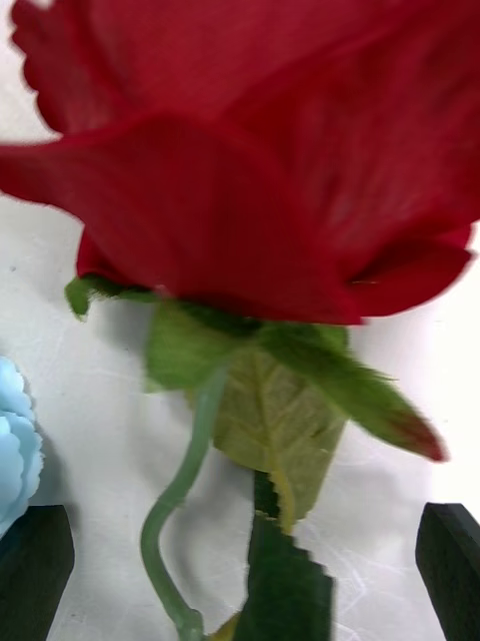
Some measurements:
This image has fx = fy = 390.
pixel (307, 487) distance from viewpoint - 11 centimeters
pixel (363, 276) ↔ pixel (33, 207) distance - 8 centimeters
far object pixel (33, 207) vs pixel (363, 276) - Pixel (33, 207)
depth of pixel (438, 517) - 9 centimeters
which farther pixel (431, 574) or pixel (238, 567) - Pixel (238, 567)
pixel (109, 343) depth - 10 centimeters
